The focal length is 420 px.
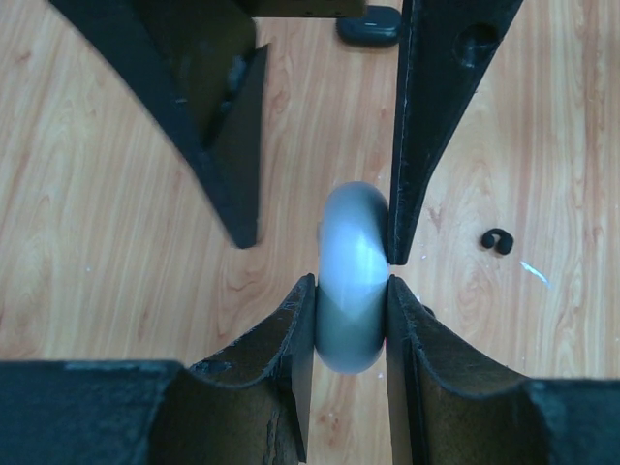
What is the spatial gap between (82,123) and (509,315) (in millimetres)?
427

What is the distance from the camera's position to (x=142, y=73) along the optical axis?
3.89 inches

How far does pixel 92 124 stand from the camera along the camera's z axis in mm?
417

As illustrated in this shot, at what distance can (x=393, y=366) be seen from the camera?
0.111 meters

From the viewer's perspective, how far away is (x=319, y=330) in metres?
0.132

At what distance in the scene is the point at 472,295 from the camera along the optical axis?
349 mm

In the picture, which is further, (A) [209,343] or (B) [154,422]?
(A) [209,343]

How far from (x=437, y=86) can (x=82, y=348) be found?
1.252ft

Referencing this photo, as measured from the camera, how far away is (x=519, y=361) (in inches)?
13.12

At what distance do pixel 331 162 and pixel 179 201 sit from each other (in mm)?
142

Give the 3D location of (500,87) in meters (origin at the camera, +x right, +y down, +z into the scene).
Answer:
(0.184, -0.140, 0.386)

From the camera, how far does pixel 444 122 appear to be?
9.4 cm

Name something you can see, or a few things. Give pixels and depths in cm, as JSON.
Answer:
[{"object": "white charging case", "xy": [352, 291], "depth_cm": 12.7}]

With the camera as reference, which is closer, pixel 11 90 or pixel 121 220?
pixel 121 220

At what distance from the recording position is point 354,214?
0.445 feet

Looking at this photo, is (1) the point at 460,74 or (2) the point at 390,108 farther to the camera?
(2) the point at 390,108

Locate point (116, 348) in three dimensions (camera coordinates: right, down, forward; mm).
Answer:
(-161, 98, 370)

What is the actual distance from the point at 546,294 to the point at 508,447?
0.357m
